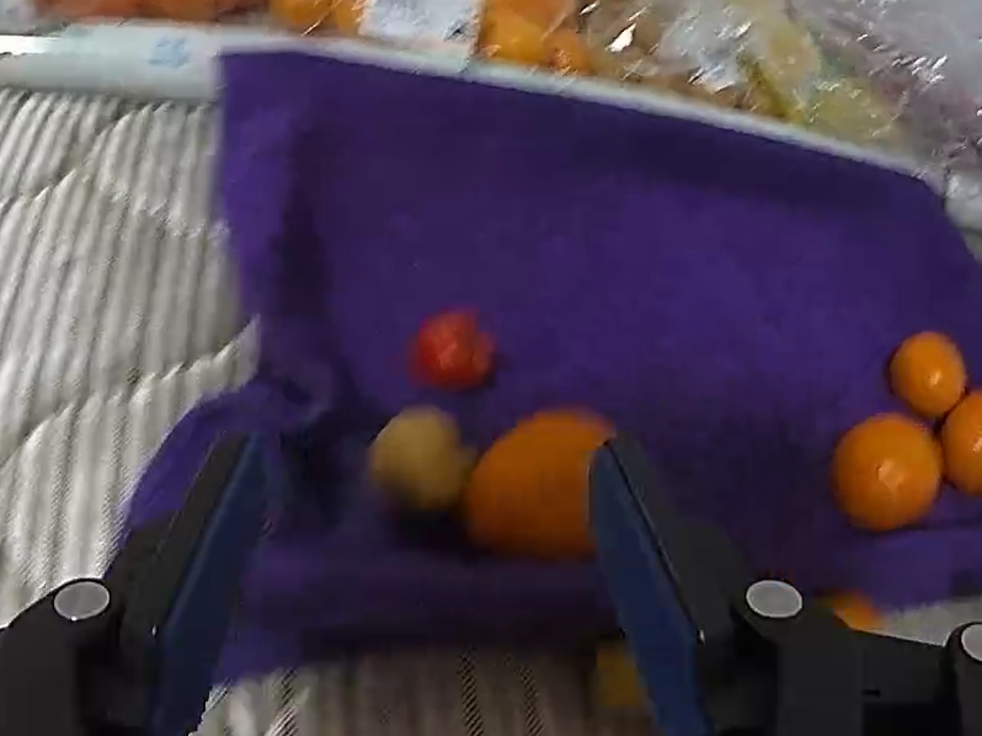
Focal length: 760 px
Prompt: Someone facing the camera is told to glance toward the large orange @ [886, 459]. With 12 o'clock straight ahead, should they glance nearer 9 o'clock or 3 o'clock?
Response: 9 o'clock

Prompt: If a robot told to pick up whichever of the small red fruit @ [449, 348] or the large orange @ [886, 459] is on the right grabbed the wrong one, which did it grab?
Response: the small red fruit

